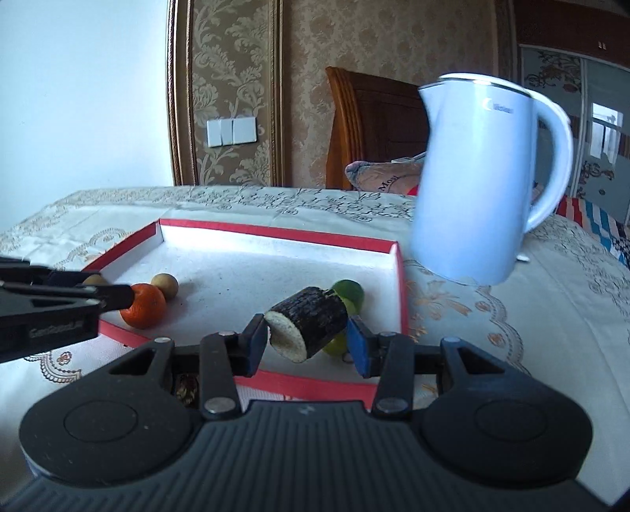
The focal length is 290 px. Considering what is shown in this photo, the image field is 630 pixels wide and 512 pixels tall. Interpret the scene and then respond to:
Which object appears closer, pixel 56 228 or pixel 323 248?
pixel 323 248

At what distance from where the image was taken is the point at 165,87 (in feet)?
2.451

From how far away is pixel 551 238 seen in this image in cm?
40.6

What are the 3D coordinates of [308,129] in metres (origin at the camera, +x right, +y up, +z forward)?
(0.013, 0.493, 1.145)

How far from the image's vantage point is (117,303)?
0.149 metres

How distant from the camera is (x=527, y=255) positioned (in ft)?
1.066

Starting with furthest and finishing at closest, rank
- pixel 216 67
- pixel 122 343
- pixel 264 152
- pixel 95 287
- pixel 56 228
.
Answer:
pixel 264 152 → pixel 216 67 → pixel 56 228 → pixel 122 343 → pixel 95 287

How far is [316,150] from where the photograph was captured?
1.204m

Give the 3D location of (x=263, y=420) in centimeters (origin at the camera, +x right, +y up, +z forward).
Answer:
(-0.9, -3.5, 5.2)

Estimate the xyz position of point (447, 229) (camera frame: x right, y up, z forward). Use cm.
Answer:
(16.0, 2.1, 30.3)

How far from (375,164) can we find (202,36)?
0.822 metres

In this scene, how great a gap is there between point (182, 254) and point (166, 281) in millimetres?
98

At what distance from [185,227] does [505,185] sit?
0.389 metres

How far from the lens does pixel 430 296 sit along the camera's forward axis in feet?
0.918

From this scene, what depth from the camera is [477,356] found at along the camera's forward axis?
0.073 meters

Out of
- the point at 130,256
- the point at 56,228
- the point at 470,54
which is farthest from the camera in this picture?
the point at 470,54

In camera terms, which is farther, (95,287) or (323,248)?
(323,248)

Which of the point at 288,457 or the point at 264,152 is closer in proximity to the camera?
the point at 288,457

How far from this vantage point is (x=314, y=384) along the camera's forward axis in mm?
163

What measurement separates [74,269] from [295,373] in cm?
34.2

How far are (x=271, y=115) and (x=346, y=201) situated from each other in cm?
62.8

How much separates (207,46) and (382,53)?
2.873 ft

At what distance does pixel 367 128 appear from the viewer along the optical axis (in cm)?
115.3
